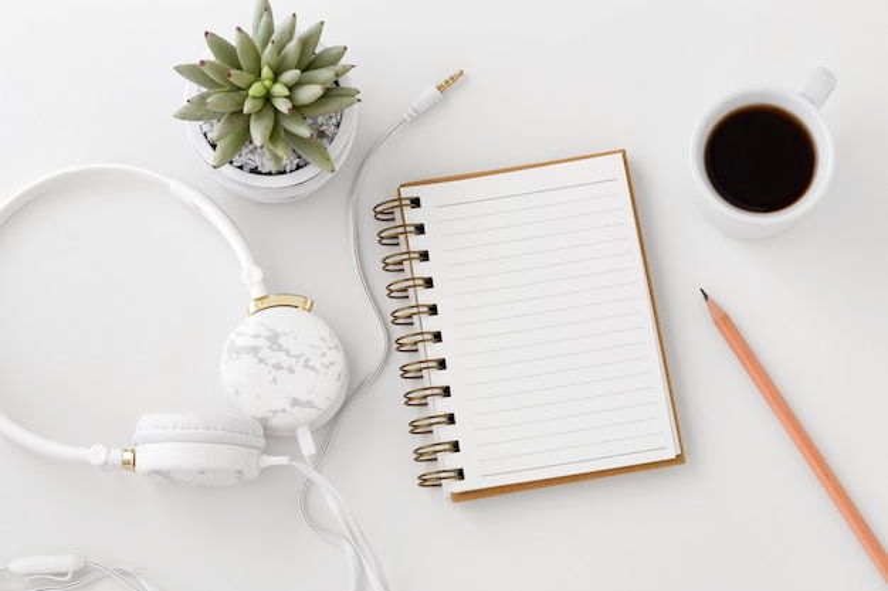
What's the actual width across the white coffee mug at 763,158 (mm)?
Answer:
63 millimeters
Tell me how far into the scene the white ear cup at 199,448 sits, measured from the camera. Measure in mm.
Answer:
588 millimeters
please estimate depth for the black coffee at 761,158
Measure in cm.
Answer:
62.4 centimeters
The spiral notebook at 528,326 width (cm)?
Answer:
11.9 centimeters
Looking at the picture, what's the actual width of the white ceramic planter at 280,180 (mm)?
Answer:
60 millimeters
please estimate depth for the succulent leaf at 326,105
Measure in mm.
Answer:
581 millimeters
